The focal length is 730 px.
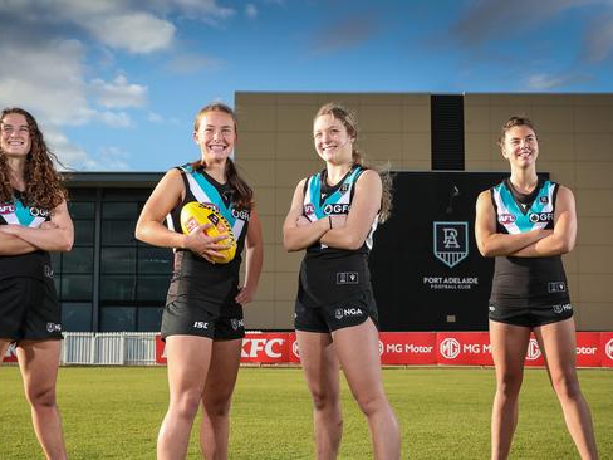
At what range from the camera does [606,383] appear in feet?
57.4

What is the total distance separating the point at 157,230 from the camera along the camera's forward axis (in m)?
4.31

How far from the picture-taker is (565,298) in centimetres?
538

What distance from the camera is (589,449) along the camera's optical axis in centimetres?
511

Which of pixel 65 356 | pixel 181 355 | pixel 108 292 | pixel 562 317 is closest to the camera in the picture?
pixel 181 355

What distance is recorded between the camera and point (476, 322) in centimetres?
2570

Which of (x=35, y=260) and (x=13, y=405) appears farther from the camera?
(x=13, y=405)

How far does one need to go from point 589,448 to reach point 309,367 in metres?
2.13

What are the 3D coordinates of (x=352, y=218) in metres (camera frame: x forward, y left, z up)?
(4.40, -0.28, 0.07)

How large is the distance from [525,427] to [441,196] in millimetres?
16522

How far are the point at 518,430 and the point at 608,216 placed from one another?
104ft

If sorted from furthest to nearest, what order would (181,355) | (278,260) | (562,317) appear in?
(278,260)
(562,317)
(181,355)

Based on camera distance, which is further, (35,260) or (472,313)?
(472,313)

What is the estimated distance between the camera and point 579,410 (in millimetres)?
5157

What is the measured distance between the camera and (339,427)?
4.56 metres

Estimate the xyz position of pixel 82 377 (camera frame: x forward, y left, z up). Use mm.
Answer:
(18909, 5909, -3892)

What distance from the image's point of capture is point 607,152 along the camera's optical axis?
37983 millimetres

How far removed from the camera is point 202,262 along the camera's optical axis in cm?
434

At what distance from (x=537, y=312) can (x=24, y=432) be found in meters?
6.10

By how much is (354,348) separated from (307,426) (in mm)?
5330

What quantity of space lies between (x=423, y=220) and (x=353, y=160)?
20.8 m

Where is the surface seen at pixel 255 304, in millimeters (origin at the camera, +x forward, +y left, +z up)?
(36266, 2548, -3739)
